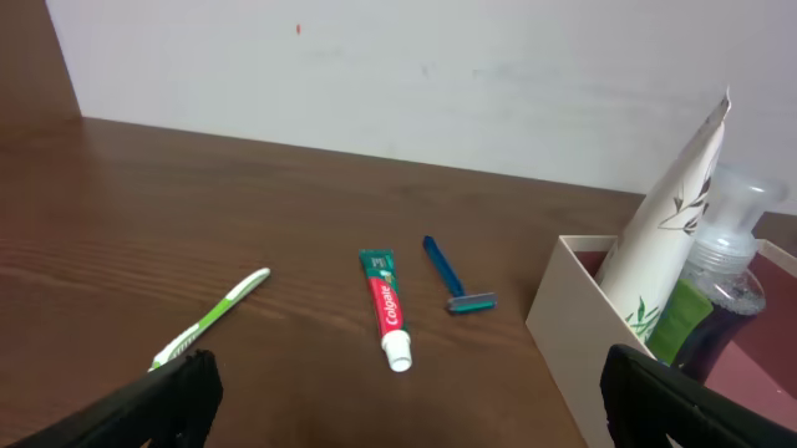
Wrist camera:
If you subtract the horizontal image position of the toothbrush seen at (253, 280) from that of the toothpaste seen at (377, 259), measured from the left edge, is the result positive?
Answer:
yes
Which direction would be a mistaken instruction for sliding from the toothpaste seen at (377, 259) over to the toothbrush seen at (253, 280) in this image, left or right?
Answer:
right
